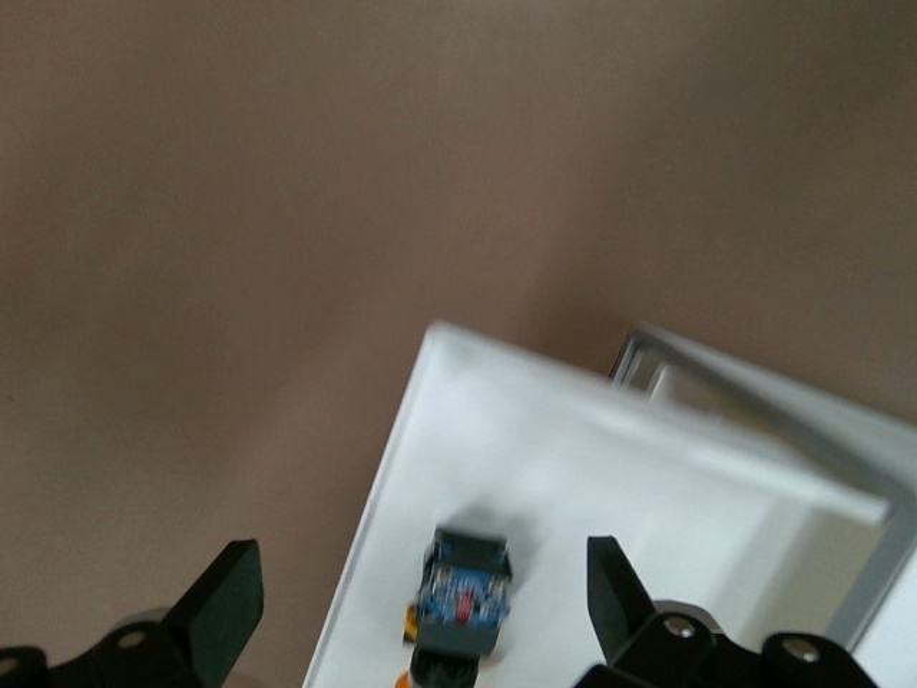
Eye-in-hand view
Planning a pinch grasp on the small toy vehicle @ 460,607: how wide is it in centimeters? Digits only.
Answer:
3.9
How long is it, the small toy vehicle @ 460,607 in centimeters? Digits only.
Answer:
5.5
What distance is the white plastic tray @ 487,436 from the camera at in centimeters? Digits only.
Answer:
23.7
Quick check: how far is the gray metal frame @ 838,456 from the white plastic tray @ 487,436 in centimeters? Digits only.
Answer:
13.5
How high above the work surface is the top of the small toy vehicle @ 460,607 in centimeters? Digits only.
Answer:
22.8
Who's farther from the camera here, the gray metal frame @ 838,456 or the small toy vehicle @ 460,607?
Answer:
small toy vehicle
